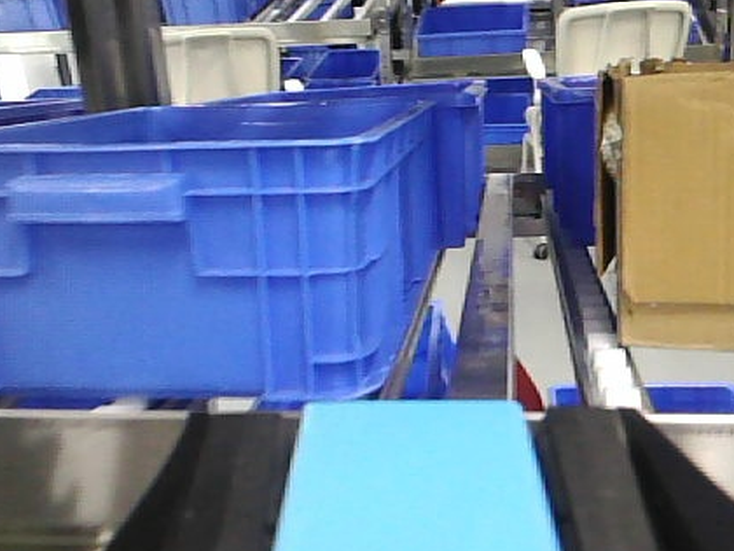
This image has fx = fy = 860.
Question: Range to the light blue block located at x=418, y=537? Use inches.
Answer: 3.5 in.

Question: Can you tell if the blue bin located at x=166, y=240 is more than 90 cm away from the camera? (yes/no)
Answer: No.

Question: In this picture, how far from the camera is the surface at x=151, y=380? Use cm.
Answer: 56.3 cm.

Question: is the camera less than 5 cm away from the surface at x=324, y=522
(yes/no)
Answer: No.

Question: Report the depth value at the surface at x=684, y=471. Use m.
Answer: 0.097 m.

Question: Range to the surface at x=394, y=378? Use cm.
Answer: 57.9 cm.

